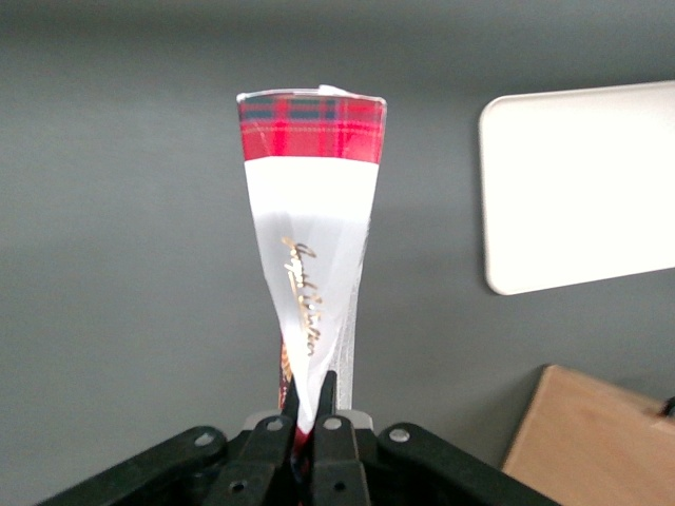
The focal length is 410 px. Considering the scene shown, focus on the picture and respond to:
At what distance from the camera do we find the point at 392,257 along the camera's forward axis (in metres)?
0.54

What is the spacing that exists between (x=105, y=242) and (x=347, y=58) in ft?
1.19

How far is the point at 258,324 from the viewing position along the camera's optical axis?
0.53 meters

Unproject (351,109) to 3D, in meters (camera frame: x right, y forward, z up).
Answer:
(0.003, 0.126, 0.046)

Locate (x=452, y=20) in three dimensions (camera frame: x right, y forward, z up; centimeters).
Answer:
(14.1, 51.0, 29.9)

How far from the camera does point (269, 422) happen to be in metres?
0.12

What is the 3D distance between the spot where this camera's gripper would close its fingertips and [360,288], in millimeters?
381

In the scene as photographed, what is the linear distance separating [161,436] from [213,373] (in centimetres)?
10.8

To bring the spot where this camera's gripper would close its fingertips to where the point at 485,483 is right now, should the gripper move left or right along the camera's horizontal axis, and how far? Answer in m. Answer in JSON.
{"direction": "right", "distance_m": 0.044}

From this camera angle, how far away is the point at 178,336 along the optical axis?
51.1 cm

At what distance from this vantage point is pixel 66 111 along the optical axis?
45.2 cm

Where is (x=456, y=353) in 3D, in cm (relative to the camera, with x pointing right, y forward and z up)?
(16.5, 58.1, -13.5)

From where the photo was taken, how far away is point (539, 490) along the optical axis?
1.787ft

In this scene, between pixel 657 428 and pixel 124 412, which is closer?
pixel 657 428

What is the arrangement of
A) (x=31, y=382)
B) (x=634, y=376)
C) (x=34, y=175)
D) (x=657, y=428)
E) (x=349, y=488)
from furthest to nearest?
(x=634, y=376) > (x=31, y=382) > (x=34, y=175) > (x=657, y=428) > (x=349, y=488)

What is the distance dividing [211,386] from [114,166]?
29.4cm

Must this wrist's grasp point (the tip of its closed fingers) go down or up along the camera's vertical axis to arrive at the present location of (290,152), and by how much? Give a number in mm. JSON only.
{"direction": "up", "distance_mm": 85}

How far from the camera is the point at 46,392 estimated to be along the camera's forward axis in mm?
494

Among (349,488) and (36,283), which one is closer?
(349,488)

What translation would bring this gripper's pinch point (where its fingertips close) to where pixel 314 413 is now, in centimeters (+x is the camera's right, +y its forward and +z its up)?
(0.4, -3.9, 0.5)

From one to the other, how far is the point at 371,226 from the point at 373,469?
0.44 metres

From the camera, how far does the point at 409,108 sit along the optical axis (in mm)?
517

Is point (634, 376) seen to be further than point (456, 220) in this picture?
Yes

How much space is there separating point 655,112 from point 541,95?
18.2cm

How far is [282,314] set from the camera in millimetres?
127

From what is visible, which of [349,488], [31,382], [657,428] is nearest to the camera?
[349,488]

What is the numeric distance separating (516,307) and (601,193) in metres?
0.20
